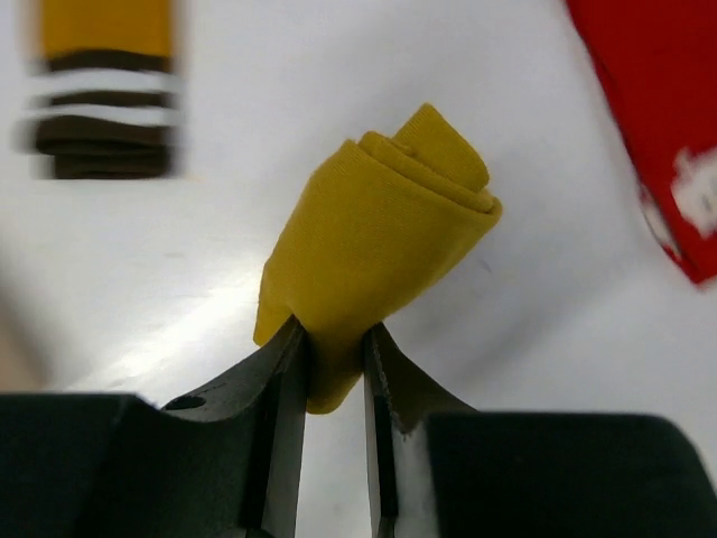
Range to the point at (298, 121)? No need to be exact. Tell me briefly.
Answer:
Estimated at 243 millimeters.
Range to the point at (203, 77)? No need to be exact. Tell me briefly.
Answer:
Estimated at 243 millimeters.
Range to the point at (119, 137)? No need to be exact. Tell me briefly.
Answer:
Estimated at 228 millimeters.
Range to the point at (220, 170)? No need to be exact. Tell me briefly.
Answer:
Estimated at 242 millimeters.
Range to the point at (408, 57)? No need to be exact. Tell me briefly.
Answer:
Estimated at 244 millimeters.
Range to the point at (446, 260)? No need to be exact. Tell me briefly.
Answer:
Estimated at 123 millimeters.
